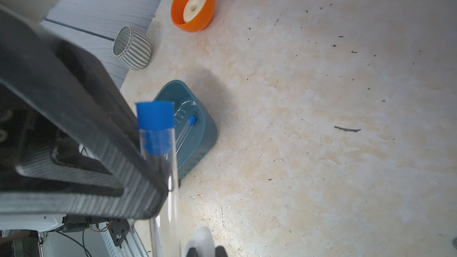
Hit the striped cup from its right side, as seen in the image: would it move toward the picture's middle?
No.
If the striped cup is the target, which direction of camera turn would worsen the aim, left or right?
Right.
